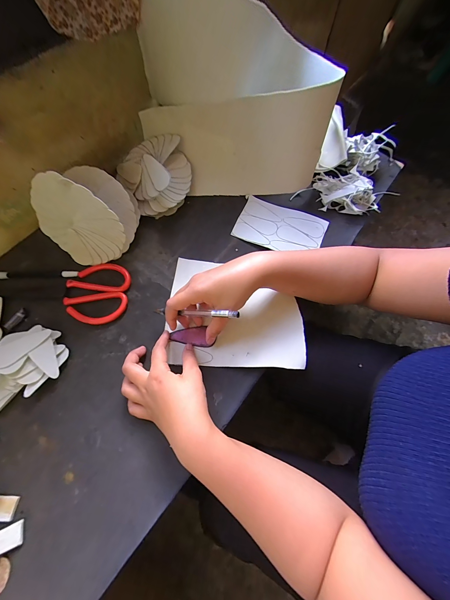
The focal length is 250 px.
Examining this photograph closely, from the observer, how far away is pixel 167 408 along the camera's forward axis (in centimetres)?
27.5

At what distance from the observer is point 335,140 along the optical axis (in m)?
0.463

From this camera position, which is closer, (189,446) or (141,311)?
(189,446)

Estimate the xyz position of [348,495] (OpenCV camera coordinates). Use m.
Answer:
(0.165, 0.260, 0.331)

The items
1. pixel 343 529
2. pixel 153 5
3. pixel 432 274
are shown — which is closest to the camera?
pixel 343 529

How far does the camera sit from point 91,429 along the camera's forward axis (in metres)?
0.312

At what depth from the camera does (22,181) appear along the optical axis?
0.385m

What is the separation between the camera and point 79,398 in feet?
1.081

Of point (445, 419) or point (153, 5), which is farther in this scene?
point (153, 5)

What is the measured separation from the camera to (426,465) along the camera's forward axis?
0.714ft

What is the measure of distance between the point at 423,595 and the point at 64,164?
655 millimetres

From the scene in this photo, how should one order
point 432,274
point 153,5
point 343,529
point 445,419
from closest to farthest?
point 445,419 → point 343,529 → point 432,274 → point 153,5

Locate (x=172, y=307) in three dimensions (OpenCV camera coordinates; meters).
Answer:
(-0.067, 0.010, 0.316)

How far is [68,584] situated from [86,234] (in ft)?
1.313

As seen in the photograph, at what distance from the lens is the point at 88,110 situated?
0.401 m

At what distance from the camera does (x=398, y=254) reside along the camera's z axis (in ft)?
1.135

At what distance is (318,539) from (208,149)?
22.31 inches

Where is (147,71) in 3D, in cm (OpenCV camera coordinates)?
(-13.4, -39.7, 43.4)

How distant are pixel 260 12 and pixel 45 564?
0.721 meters

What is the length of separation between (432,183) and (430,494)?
1272 millimetres

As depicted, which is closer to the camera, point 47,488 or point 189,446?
point 189,446

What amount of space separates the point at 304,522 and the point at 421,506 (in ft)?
0.341

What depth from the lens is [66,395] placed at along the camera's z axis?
0.331 m
